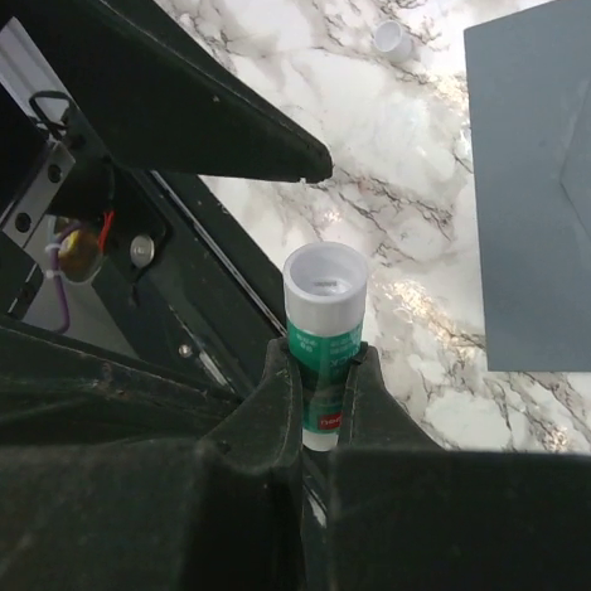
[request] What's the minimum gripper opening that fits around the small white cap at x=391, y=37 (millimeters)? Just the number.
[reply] 22
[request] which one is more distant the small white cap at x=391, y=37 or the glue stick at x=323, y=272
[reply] small white cap
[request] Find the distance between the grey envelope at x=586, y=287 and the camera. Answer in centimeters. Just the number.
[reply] 28.2
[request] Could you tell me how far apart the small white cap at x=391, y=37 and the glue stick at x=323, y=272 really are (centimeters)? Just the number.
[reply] 27.5
